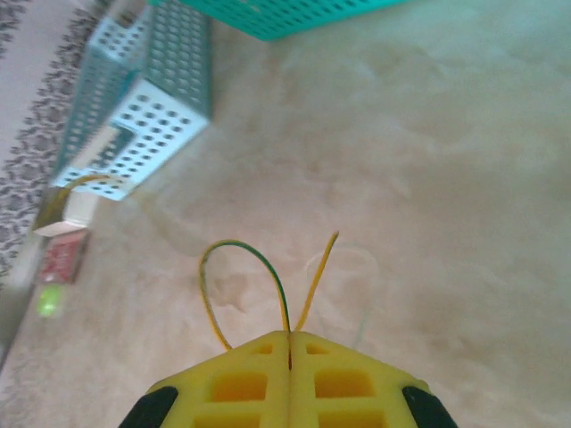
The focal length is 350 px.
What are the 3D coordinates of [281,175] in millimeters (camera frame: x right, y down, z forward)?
(-3, -32, 267)

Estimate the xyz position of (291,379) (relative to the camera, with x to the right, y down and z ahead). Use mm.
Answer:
(1, 31, 66)

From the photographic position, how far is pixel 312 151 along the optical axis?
25.2cm

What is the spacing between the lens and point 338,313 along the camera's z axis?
19.6 centimetres

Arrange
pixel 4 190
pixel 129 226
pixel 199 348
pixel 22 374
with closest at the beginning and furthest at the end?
pixel 199 348
pixel 129 226
pixel 22 374
pixel 4 190

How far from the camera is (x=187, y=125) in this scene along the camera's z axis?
363 millimetres

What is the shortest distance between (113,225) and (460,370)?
1.421 ft

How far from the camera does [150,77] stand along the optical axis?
1.030 feet

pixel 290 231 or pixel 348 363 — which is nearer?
pixel 348 363

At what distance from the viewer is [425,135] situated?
7.73 inches

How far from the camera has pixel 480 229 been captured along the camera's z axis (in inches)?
6.34

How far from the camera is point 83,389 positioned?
36.7 centimetres

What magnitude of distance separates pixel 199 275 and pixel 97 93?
1.275 feet

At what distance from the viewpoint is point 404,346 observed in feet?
0.55

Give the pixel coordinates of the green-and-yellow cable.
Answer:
(257, 254)

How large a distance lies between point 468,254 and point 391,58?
14.2cm

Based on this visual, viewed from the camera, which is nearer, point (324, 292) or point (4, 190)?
point (324, 292)

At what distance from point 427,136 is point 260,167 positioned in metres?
0.14
